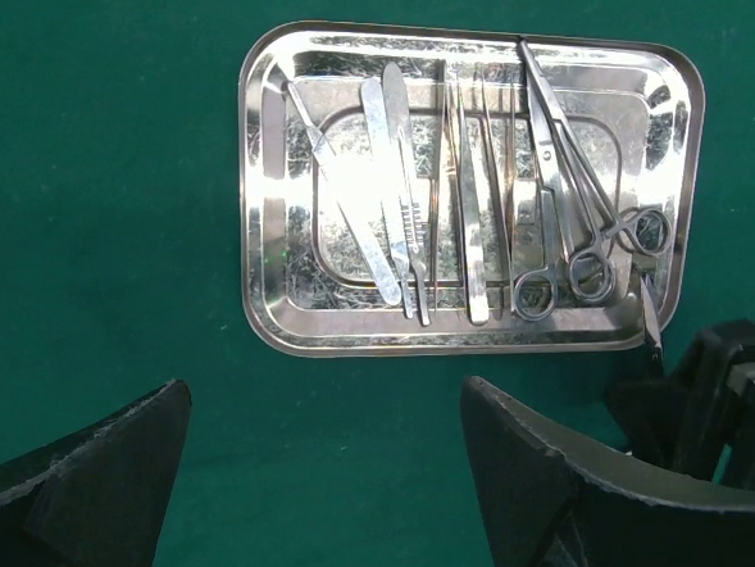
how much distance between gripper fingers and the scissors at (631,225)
~22.3 cm
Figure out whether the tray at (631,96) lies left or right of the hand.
right
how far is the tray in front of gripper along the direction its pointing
~18.3 cm
